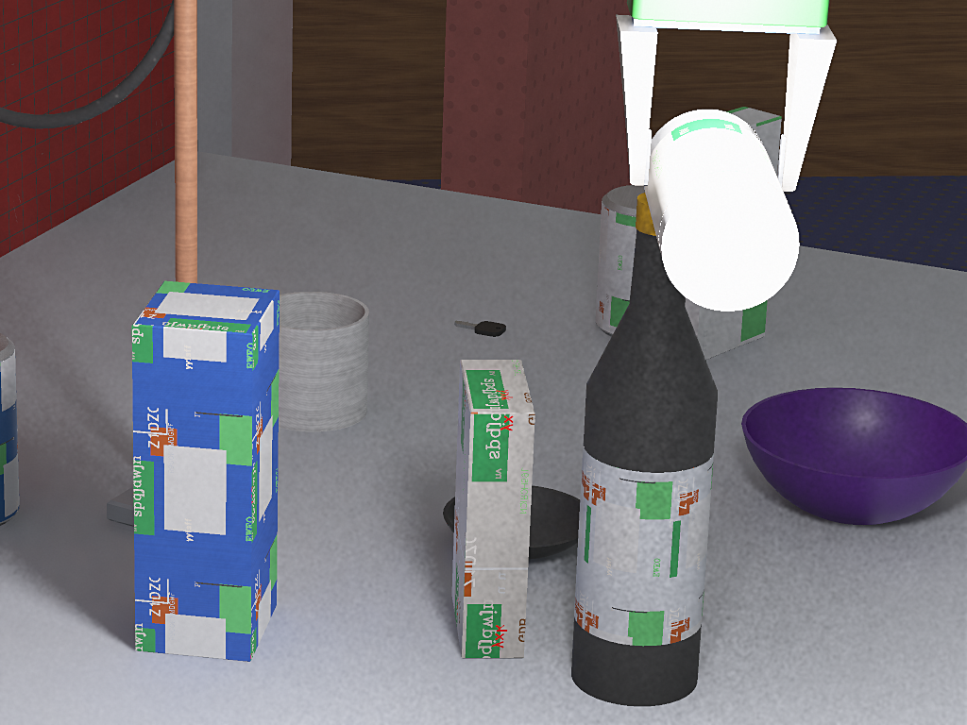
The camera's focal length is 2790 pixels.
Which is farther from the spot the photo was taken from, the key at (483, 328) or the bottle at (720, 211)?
the key
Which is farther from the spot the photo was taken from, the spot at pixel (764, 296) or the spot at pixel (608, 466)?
the spot at pixel (608, 466)
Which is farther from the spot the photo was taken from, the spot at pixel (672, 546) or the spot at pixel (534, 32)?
the spot at pixel (534, 32)
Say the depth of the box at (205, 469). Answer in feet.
5.4 feet
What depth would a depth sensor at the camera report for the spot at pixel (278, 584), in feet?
5.8 feet
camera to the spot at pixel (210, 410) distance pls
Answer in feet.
5.3 feet
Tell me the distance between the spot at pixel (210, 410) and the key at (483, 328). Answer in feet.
2.0 feet
